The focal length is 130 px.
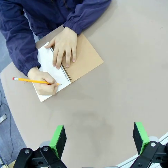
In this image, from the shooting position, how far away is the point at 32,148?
0.449 m

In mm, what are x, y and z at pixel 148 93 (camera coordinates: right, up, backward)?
(221, -32, -398)

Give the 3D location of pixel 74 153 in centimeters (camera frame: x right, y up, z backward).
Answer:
(-3.5, -25.3, -41.4)

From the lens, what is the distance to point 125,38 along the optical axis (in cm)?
44.6

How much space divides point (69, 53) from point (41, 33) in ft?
1.287

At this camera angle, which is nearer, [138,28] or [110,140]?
[110,140]

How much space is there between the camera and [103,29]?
1.536 feet

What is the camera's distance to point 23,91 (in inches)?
19.45

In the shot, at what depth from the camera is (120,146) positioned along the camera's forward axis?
388 millimetres

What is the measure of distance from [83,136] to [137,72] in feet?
0.962

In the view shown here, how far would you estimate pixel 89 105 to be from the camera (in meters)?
0.432

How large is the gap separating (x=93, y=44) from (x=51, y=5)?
0.282 meters

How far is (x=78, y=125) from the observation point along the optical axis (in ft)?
1.404

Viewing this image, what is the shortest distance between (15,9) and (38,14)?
0.133m

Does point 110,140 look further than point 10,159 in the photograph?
No

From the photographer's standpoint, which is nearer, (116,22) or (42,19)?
(116,22)

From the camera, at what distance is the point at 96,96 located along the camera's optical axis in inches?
17.02

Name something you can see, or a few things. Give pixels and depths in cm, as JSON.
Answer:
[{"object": "spiral notebook", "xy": [82, 62], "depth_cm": 46.1}]
